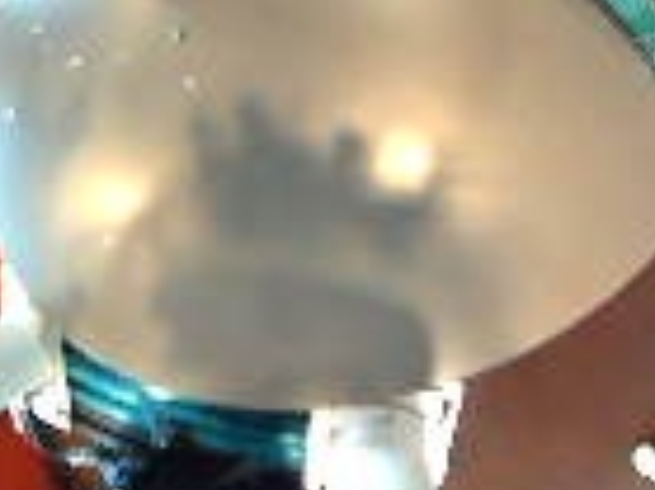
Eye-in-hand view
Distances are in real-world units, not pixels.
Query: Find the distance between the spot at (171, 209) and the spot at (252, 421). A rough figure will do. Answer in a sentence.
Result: It's about 221 mm.
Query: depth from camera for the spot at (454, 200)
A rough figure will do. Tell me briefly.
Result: Somewhere near 222 mm.
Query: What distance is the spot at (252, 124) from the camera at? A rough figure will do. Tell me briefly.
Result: Close to 245 mm.
